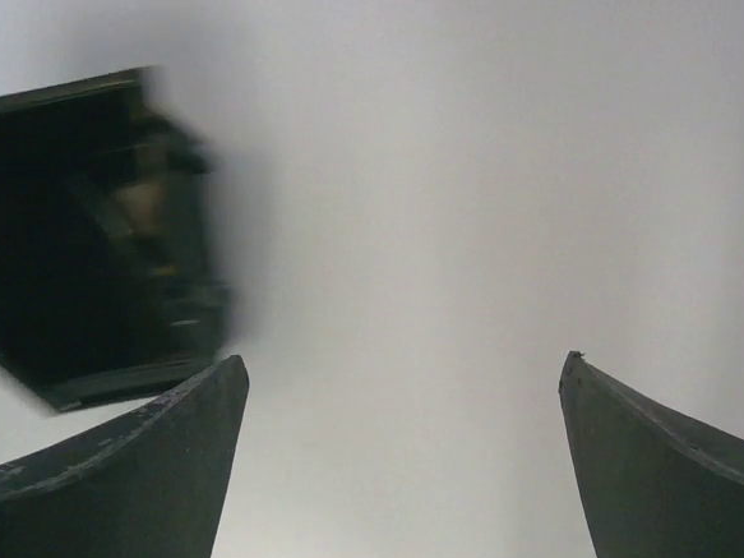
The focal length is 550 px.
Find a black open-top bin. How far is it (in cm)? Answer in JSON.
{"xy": [101, 287], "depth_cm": 35.7}
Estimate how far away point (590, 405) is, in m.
0.12
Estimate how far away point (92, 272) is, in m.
0.36
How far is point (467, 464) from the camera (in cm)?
35.6
